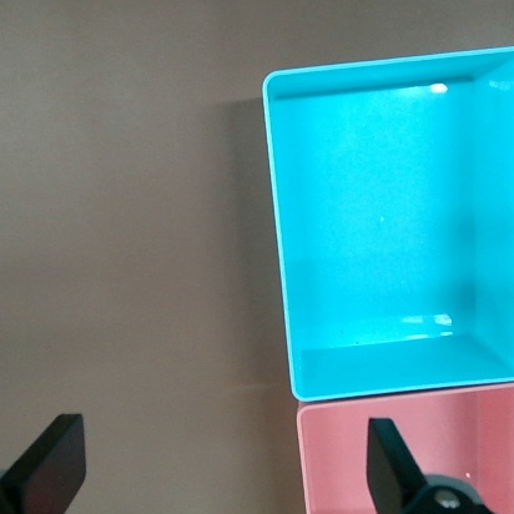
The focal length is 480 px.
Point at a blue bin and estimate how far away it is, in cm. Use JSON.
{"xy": [402, 170], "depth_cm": 53.7}
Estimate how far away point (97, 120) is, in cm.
52.4
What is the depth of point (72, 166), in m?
0.53
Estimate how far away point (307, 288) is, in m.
0.56
